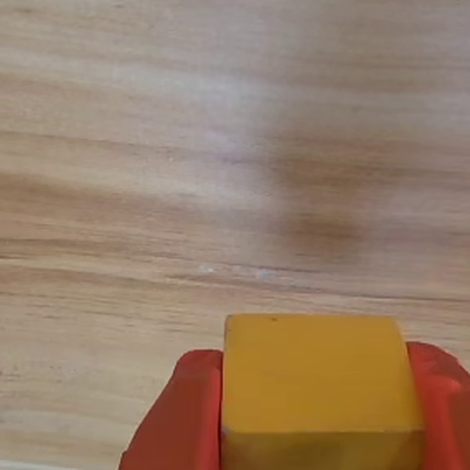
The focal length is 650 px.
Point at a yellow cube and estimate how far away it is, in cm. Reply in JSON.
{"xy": [322, 416], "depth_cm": 12.2}
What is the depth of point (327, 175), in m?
0.194
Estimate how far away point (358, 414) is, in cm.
12.3
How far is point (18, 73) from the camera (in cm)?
18.4
